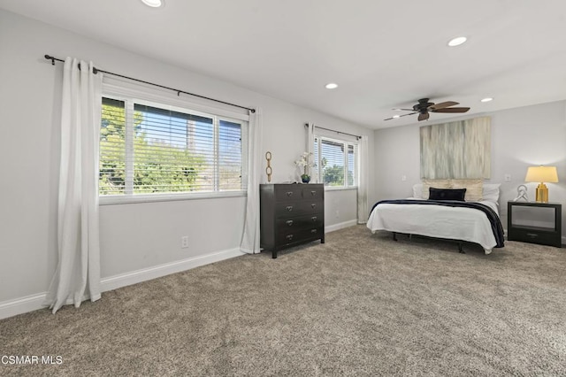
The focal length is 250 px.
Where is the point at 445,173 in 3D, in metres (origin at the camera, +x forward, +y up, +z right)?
(5.53, 0.32, 3.59)

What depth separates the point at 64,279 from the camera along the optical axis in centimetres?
212

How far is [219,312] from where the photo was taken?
2029mm

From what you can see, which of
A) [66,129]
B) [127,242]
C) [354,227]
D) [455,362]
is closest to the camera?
[455,362]

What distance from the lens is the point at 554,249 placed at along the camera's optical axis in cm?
386

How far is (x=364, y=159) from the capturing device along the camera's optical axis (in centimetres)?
609

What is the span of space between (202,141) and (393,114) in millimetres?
3873

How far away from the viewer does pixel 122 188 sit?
2.66 meters

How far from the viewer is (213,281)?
2676 millimetres

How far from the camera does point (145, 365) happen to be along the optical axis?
1448 millimetres

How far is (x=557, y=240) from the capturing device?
397 centimetres

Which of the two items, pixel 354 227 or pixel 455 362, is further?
pixel 354 227

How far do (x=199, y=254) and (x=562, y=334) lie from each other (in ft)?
10.9

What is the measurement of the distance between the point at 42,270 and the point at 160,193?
119 centimetres

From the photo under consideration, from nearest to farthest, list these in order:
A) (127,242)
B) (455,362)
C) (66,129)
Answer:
(455,362), (66,129), (127,242)

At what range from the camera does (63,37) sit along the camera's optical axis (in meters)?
2.26

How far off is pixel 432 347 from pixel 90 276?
108 inches

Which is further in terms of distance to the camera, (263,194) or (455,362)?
(263,194)

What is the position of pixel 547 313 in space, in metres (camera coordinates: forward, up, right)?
(1.96, -0.98, 2.08)

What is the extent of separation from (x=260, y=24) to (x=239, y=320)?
8.09ft

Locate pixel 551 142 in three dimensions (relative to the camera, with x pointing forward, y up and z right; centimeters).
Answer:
(438, 80, 470)

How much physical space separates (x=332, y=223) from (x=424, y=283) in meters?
2.86

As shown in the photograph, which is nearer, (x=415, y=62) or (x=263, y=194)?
(x=415, y=62)
